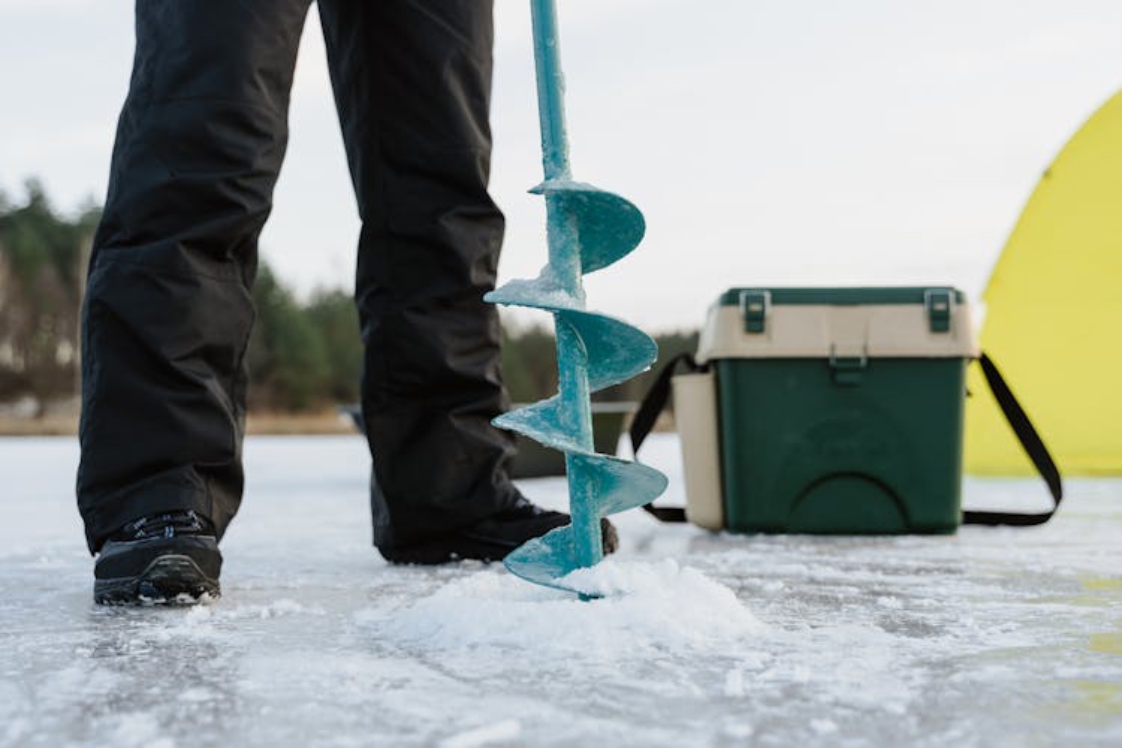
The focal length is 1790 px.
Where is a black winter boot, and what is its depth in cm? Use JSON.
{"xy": [159, 561], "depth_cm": 172.1}
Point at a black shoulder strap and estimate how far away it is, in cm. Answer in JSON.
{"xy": [1029, 449], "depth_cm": 233.0}
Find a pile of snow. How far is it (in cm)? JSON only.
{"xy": [572, 620], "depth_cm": 153.9}
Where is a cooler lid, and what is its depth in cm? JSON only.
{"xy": [838, 322], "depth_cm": 237.7}
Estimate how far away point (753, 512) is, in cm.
238.6
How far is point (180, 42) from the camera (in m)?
1.759
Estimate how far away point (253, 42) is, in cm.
177.3
